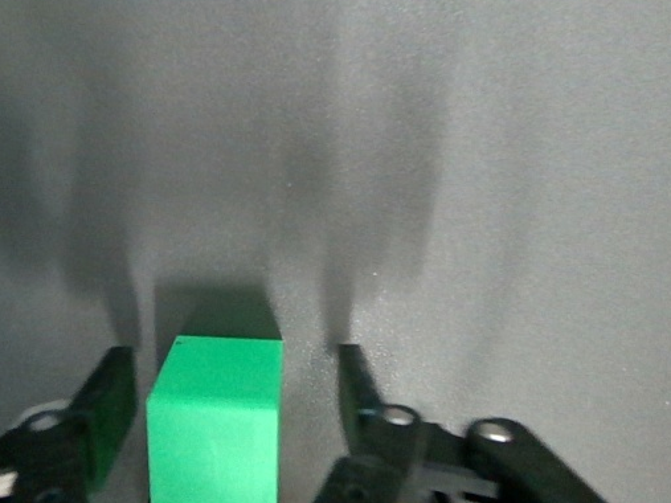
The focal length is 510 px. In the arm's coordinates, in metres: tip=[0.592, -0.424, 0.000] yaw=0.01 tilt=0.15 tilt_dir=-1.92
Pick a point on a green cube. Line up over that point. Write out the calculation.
Green cube: pixel (216, 420)
Going straight down, the gripper lands at: (236, 391)
Gap right in the picture ≈ -0.001 m
Gap up in the picture ≈ 0.018 m (as if seen from straight overhead; perspective puts the point's pixel below the landing spot)
Picture right, in the arm's axes = (cos(yaw), sin(yaw)) = (cos(0.01), sin(0.01)) = (1.000, 0.010)
Picture up, in the arm's axes = (-sin(yaw), cos(yaw)) = (-0.010, 1.000)
Move = gap right · picture right + gap up · picture up = -0.001 · (1.000, 0.010) + 0.018 · (-0.010, 1.000) = (-0.001, 0.018) m
Target = tip + move = (0.592, -0.424) + (-0.001, 0.018) = (0.591, -0.406) m
Length of the move = √((-0.001)² + 0.018²) = 0.018 m
Lined up before the move (within 0.02 m)? 0.018 < 0.02, so yes
